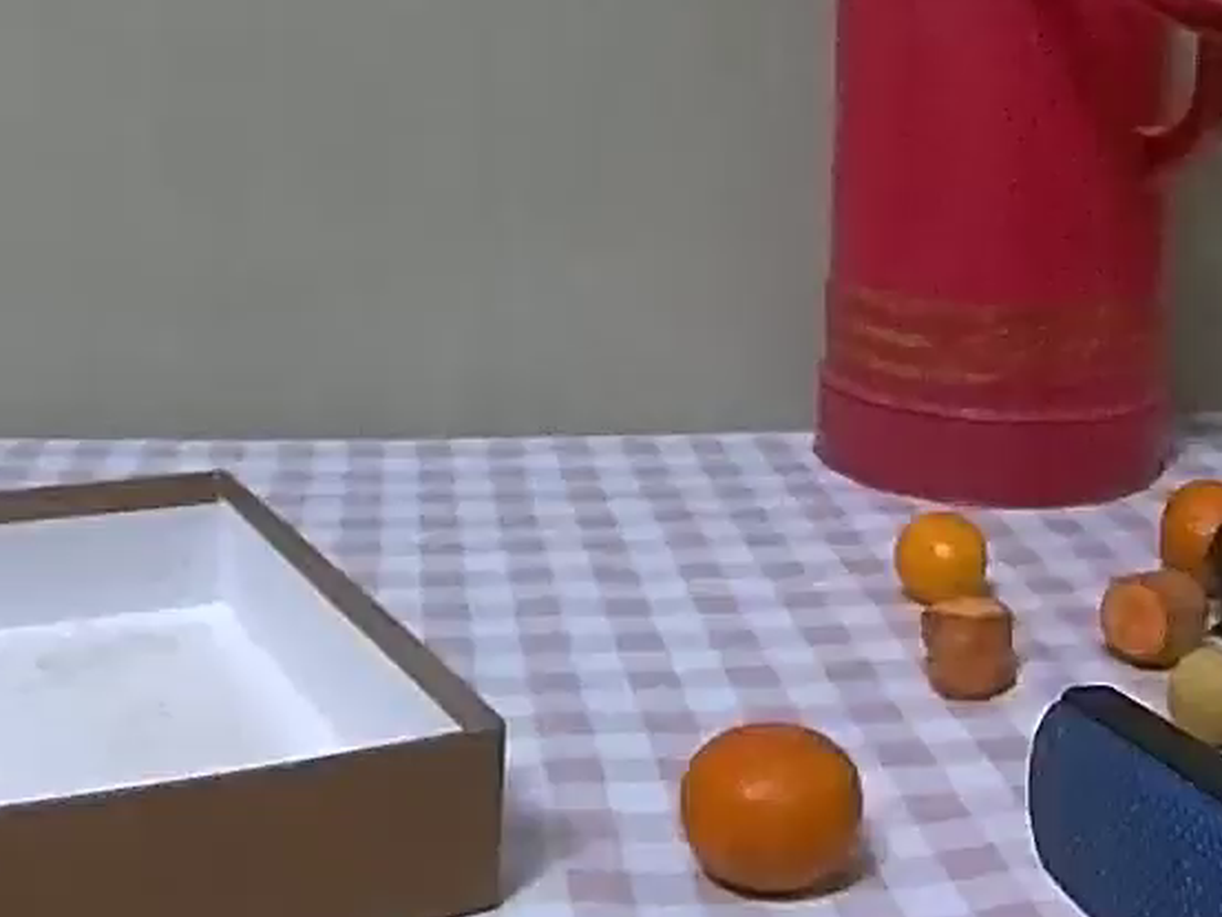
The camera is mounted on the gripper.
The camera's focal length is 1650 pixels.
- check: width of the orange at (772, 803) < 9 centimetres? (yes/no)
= Yes.
